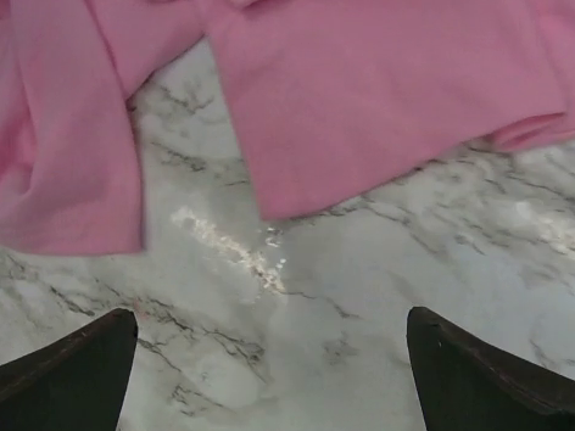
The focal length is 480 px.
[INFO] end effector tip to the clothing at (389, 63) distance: 12.4 centimeters
